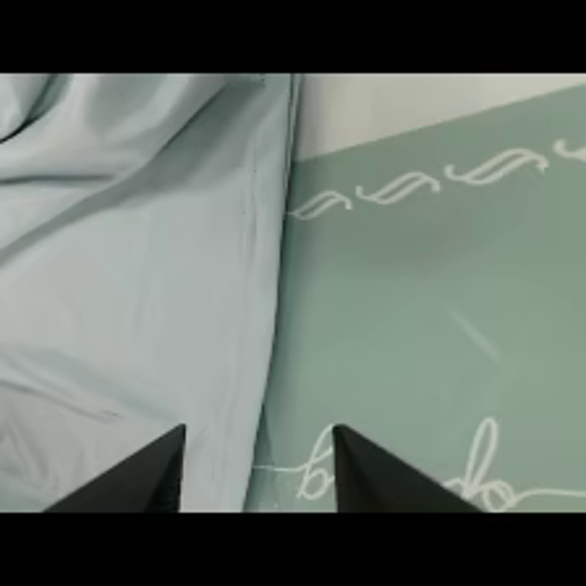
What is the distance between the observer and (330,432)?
269mm

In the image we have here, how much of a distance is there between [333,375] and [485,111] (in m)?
0.119

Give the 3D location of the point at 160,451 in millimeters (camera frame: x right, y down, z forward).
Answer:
(-26, 35, 168)

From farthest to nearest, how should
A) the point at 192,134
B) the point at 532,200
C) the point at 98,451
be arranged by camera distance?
1. the point at 98,451
2. the point at 192,134
3. the point at 532,200

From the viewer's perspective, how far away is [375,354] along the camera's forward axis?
0.814 ft

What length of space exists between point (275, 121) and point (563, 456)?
0.561ft

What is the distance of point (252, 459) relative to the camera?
0.982ft

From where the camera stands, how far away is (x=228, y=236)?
0.914ft

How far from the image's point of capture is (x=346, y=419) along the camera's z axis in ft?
0.862

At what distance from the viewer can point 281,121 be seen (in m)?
0.251

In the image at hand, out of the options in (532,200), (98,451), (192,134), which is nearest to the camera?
(532,200)

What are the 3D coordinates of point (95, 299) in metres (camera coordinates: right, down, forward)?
(-0.091, -0.015, 0.341)

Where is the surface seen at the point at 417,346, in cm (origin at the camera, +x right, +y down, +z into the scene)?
(6.4, 0.8, 23.7)

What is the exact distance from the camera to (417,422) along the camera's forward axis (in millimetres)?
244

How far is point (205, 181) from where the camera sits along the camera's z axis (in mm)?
280

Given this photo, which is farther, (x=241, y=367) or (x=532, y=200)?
(x=241, y=367)

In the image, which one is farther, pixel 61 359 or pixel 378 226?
pixel 61 359

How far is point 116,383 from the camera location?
34.7cm

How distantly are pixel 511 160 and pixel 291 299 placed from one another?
0.342ft

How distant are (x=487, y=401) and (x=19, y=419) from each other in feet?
1.032

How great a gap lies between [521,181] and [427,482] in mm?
114

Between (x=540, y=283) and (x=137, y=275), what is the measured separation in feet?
0.642

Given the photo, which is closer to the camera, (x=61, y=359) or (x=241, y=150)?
(x=241, y=150)
